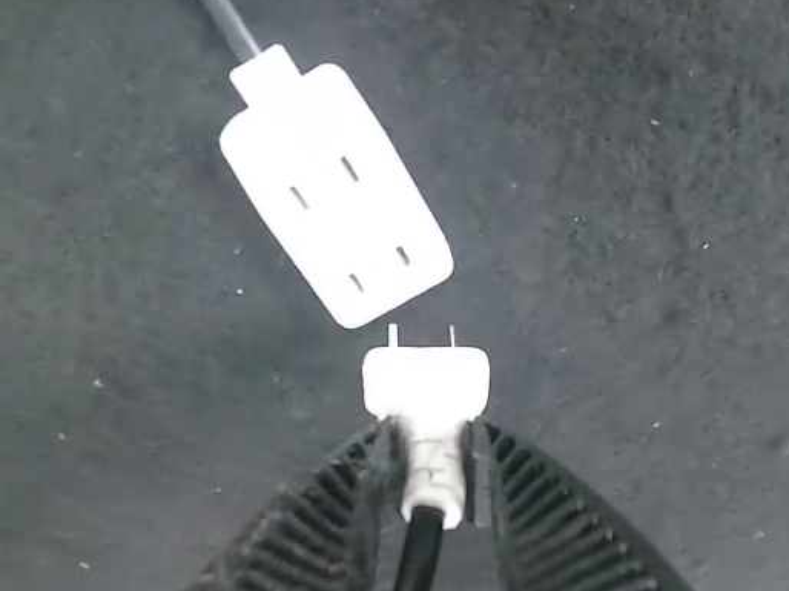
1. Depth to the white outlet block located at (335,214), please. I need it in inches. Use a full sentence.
The white outlet block located at (335,214) lies at roughly 5.7 inches from the camera.
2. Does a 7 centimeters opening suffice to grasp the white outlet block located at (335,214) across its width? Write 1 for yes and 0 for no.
1
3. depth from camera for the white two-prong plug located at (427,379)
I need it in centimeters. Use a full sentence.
The distance from the camera to the white two-prong plug located at (427,379) is 13.8 centimeters.
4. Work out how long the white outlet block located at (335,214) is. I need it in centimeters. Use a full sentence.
In the real world, the longest dimension of the white outlet block located at (335,214) is about 5.8 centimeters.
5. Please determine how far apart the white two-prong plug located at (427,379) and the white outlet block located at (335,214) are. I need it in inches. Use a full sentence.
The straight-line distance between the white two-prong plug located at (427,379) and the white outlet block located at (335,214) is 1.6 inches.
